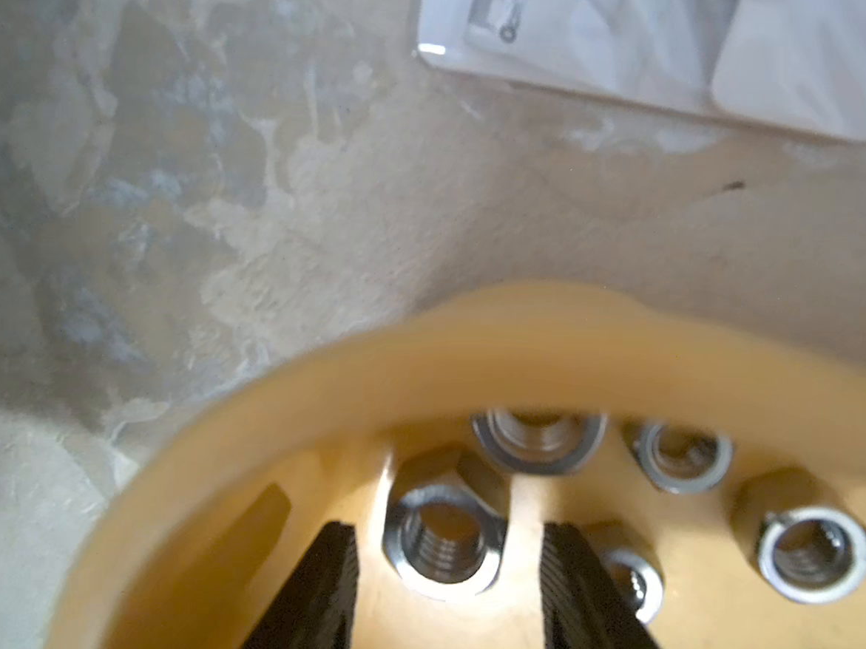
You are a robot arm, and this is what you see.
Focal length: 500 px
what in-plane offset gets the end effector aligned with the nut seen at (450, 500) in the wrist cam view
Left by 0.0 centimeters, up by 1.2 centimeters.
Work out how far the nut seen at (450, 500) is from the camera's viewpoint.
Around 9.2 centimeters.
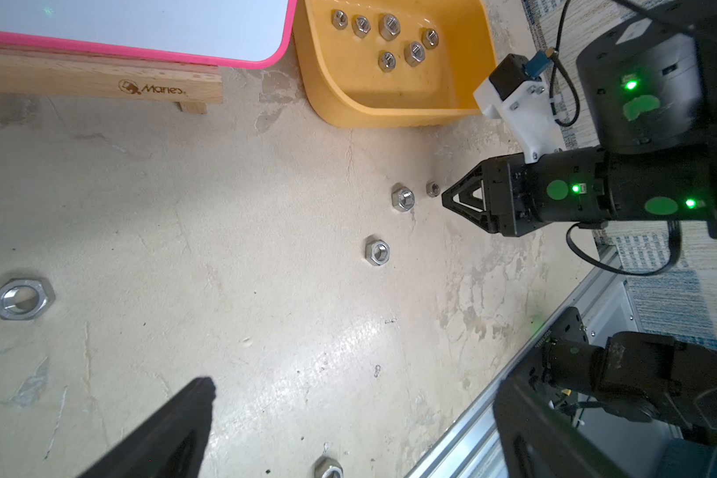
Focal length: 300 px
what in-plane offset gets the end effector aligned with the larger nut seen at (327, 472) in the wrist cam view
Left by 2.8 centimeters, down by 21.3 centimeters.
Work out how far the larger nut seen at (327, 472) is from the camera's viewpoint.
Around 26.2 centimeters.
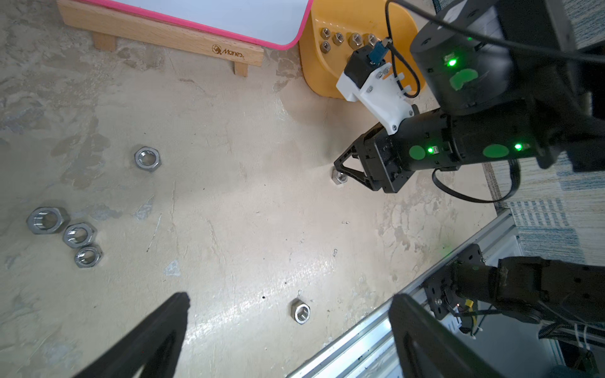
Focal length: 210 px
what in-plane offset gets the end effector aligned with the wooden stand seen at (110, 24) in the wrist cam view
Left by 17.4 centimeters, up by 12.4 centimeters.
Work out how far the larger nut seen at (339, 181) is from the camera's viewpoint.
Around 34.4 centimeters.
